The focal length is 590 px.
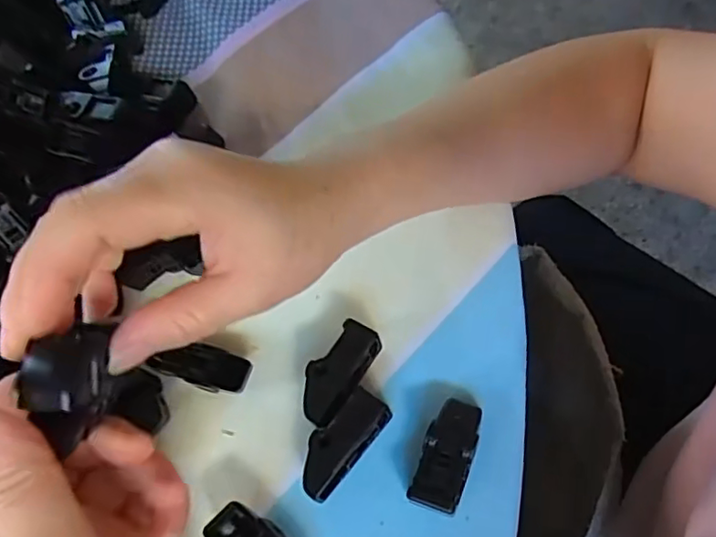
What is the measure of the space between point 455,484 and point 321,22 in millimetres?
287

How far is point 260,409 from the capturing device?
289mm

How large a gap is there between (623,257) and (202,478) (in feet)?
1.506

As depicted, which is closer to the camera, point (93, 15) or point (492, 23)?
point (93, 15)

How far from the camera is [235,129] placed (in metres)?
0.357

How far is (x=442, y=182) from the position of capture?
0.946 feet

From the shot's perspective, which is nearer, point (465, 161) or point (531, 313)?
point (465, 161)

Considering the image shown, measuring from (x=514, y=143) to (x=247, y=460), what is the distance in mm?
200

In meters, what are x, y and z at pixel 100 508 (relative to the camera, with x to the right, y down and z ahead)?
(-0.091, 0.086, 0.227)

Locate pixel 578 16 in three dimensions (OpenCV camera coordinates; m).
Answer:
(0.587, -0.669, 1.522)

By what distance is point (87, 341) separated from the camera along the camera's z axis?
0.238 metres

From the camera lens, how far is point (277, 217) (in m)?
0.221

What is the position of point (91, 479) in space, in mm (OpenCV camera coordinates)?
(-94, 77, 229)

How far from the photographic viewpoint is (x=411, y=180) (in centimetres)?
27.4

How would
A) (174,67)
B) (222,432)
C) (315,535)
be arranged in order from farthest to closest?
(174,67), (222,432), (315,535)

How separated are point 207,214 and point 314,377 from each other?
9.6 cm

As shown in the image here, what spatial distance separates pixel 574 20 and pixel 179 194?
1598mm

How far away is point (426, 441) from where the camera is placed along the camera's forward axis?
25.5cm

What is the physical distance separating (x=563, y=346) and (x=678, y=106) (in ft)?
0.894

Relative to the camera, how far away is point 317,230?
9.23 inches

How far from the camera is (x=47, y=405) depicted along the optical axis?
19.7 centimetres

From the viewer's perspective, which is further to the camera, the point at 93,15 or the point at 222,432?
the point at 93,15

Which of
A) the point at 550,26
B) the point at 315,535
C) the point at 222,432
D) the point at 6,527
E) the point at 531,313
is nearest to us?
the point at 6,527
